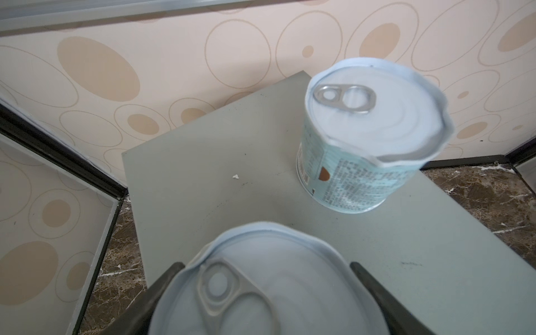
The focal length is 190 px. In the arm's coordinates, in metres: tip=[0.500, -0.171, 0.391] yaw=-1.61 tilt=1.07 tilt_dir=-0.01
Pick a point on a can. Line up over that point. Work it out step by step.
Can: pixel (378, 126)
Where the gripper would land: (266, 282)
Offset right in the image: about 0.062 m
Offset up in the image: about 0.058 m
Image right, in the arm's axes = (cos(yaw), sin(yaw)) = (cos(-1.61), sin(-1.61)) = (-0.039, -0.999)
Image up, in the arm's axes = (-sin(yaw), cos(yaw)) = (0.999, -0.039)
Move = offset right * image right + offset up * image up = 0.062 * (-0.039, -0.999) + 0.058 * (0.999, -0.039) = (0.056, -0.064) m
New position = tip + move = (0.500, -0.171) + (0.056, -0.064) = (0.556, -0.235) m
Distance to move = sqrt(0.056^2 + (-0.064)^2) = 0.085 m
Lined up to begin with (within 0.02 m)? 0.085 >= 0.02, so no
